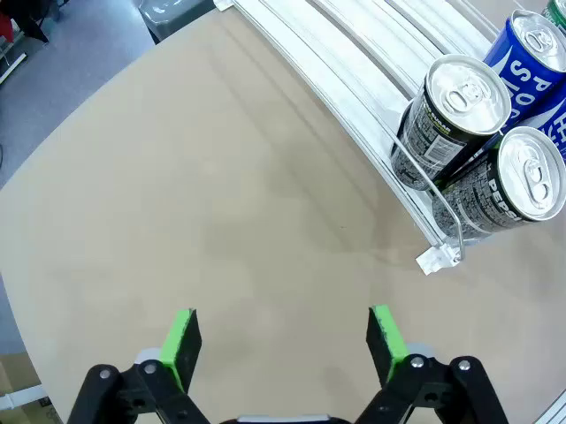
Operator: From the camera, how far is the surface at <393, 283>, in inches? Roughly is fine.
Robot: 10 in
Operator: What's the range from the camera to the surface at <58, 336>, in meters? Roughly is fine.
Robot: 0.28 m
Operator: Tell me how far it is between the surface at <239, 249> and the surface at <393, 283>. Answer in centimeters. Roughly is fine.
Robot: 13 cm
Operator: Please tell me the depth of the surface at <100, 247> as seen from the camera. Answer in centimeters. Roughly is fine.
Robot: 29 cm
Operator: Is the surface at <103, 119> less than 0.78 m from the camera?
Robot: yep
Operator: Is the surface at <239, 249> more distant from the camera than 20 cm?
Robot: yep
